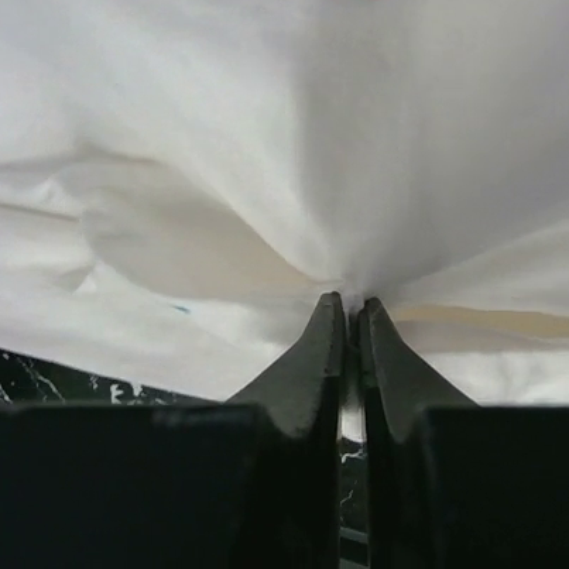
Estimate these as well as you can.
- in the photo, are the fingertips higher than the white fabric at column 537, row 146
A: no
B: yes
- A
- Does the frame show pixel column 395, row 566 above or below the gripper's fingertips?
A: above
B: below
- B
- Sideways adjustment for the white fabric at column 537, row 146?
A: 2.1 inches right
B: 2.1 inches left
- A
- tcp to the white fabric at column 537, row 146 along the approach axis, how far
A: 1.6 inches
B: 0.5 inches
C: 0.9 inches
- A
